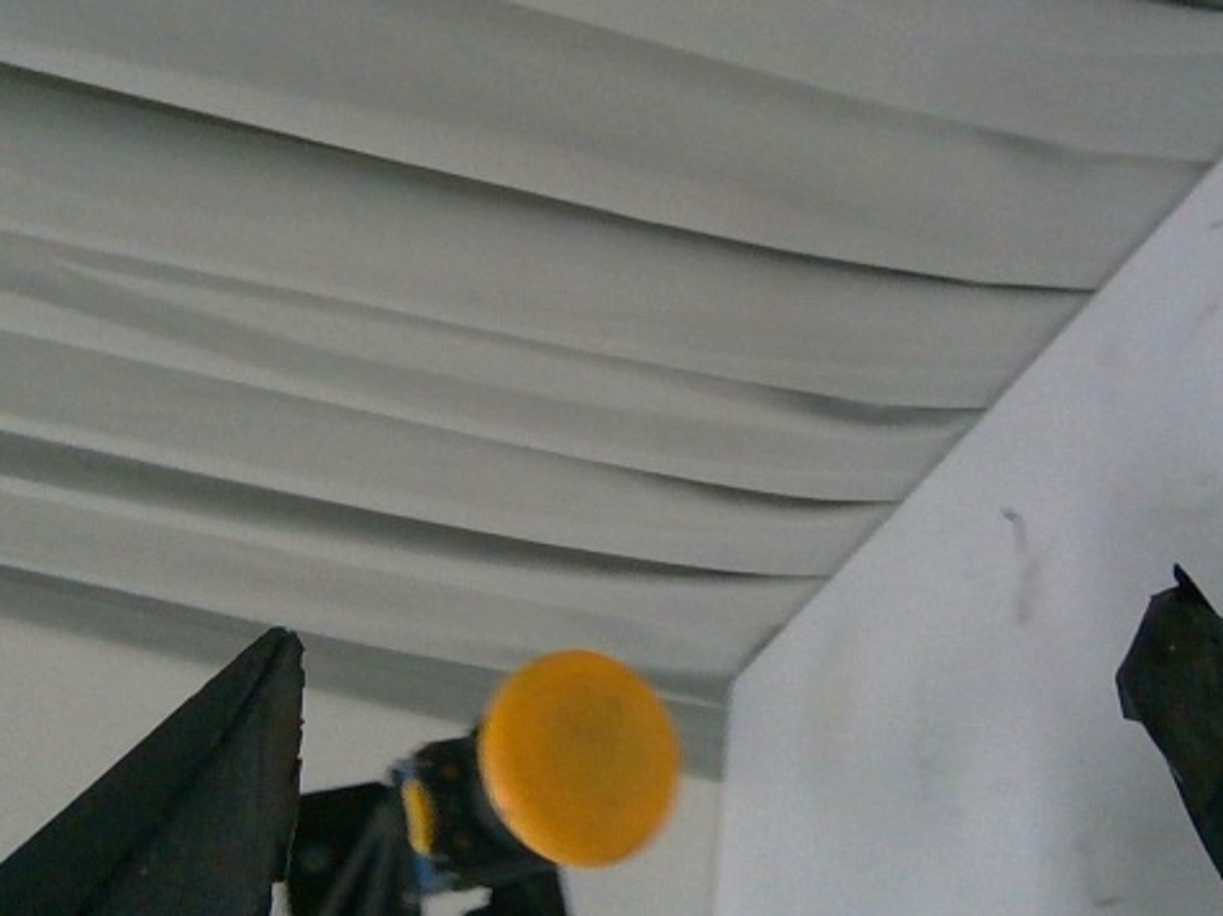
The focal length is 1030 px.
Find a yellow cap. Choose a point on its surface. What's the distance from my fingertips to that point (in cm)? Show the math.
Where the fingertips would meet: at (677, 631), depth ≈ 10.0 cm
Yellow cap: at (580, 750), depth ≈ 18.4 cm
Forward = object depth − fingertip depth = 18.4 − 10.0 = 8.4 cm
Right of the fingertips ≈ -1.1 cm
Down from the fingertips ≈ 4.0 cm
Total distance = √(forward² + right² + down²) = √(8.4² + (-1.1)² + 4.0²) = 9.4 cm
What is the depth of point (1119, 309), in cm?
48.4
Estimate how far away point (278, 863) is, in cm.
9.4
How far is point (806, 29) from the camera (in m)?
0.36
